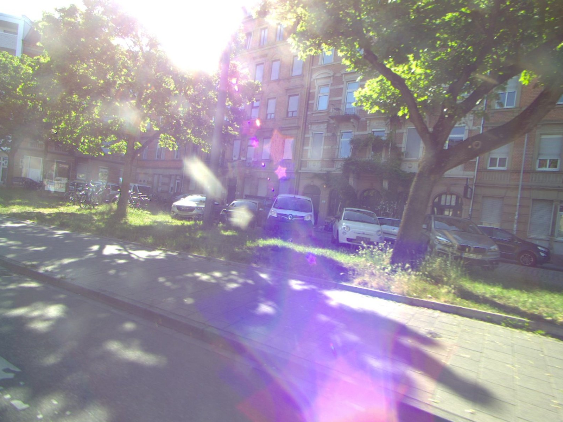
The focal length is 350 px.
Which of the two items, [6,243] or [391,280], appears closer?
[391,280]

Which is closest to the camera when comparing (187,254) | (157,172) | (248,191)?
(187,254)

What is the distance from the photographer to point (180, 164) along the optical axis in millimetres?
39606

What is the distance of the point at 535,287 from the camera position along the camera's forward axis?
24.0ft

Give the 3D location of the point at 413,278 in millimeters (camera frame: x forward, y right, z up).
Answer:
(6169, 2362, -1159)

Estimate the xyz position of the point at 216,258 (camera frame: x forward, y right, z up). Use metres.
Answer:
(8.07, -1.53, -1.07)

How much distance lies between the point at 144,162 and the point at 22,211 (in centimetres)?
3271

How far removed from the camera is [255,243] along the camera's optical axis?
1007 centimetres

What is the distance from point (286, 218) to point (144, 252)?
18.3 ft

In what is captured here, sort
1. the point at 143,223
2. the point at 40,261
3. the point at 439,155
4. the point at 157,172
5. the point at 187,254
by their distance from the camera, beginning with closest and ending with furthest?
the point at 40,261, the point at 439,155, the point at 187,254, the point at 143,223, the point at 157,172

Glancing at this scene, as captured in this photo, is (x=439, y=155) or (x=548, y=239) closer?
(x=439, y=155)

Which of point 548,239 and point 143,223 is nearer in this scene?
point 143,223

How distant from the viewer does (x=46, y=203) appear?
18469 millimetres

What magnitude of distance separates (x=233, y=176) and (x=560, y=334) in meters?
30.9

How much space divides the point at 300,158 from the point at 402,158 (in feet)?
28.5

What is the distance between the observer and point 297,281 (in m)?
6.58

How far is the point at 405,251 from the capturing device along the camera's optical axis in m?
7.38

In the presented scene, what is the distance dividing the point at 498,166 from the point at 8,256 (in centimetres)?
2278

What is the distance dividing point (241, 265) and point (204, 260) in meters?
0.94

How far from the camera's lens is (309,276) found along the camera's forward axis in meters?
6.85

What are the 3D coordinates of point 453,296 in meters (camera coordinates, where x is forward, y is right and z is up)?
(5.74, 2.85, -1.38)

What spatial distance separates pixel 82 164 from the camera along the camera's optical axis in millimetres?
43215

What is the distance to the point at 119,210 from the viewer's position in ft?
52.7
